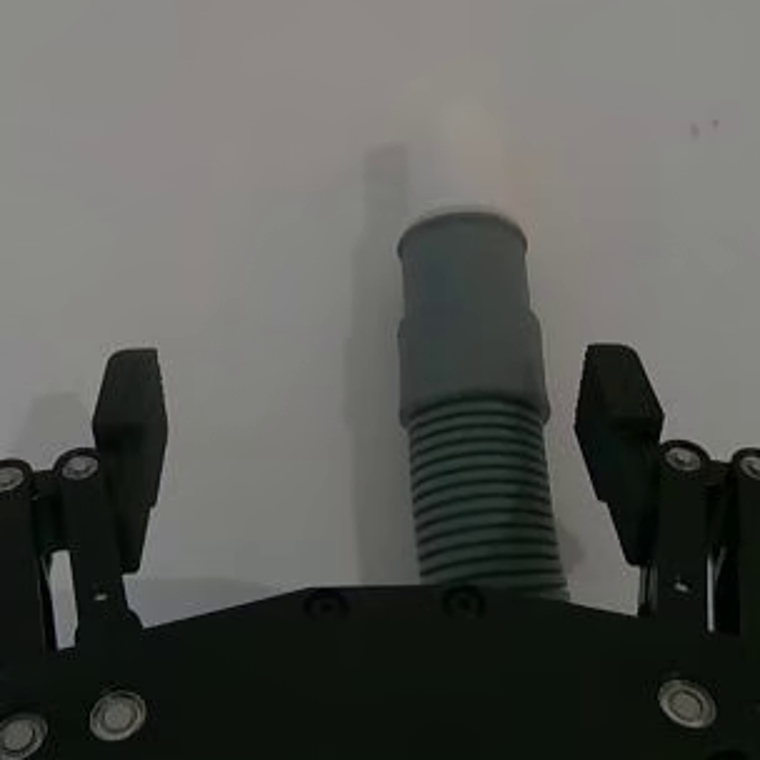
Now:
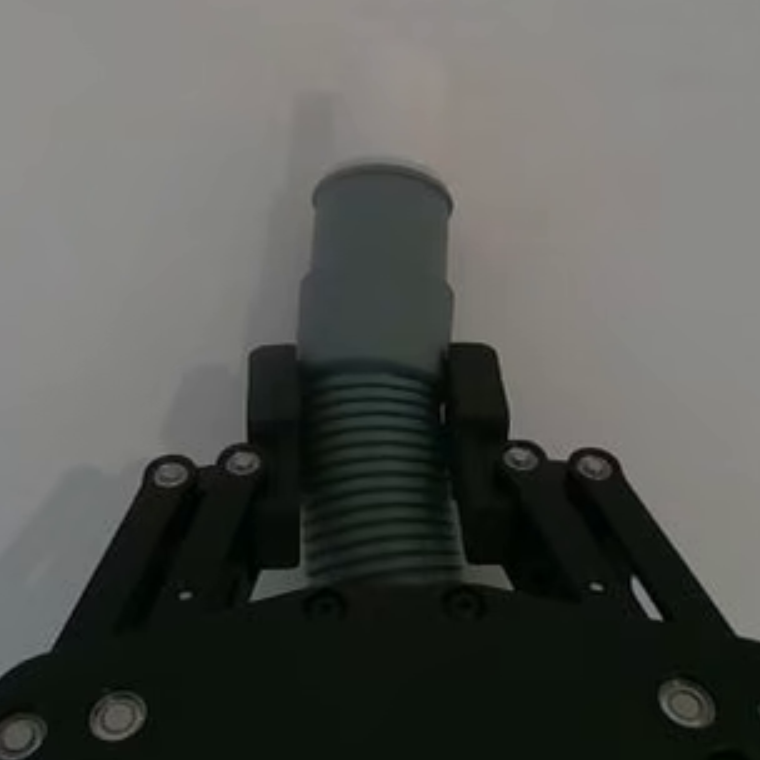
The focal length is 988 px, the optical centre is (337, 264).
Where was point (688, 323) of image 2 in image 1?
[702, 364]
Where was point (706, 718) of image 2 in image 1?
on the gripper
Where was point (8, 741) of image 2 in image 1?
on the gripper
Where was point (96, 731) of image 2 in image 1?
on the gripper
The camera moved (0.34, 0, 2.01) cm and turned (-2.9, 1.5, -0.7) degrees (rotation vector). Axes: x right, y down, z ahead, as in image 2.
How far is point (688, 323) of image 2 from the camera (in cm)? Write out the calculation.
Same point in image 1: (702, 364)
Lens distortion: small
With the camera's turn undone = (702, 364) rotated by (2.9, -1.5, 0.7) degrees = (671, 317)
Parallax in x = 671 - 688 = -17 px
Pixels from centre = 671 - 337 = 334 px
Depth = (focal length * move right - pixels from centre * move ahead) / parallax = (988 * 0.34 - 334 * 2.01) / (-17) = (335.92 - 671.34) / (-17) = -335.42 / (-17) = 19.7 cm
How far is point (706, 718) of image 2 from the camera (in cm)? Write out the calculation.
Same point in image 1: it moves with the camera, so can't triangulate
Depth by eye ~ 10.0 cm
